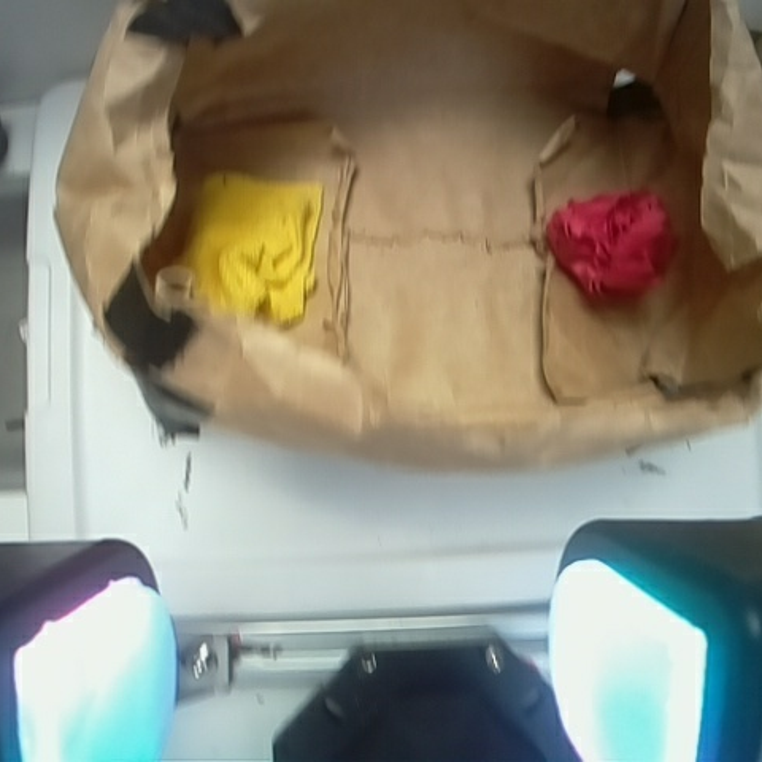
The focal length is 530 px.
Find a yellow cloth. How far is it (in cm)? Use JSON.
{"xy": [250, 257], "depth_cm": 25.1}
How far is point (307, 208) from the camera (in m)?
0.271
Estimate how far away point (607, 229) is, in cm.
24.1
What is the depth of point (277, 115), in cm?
27.8
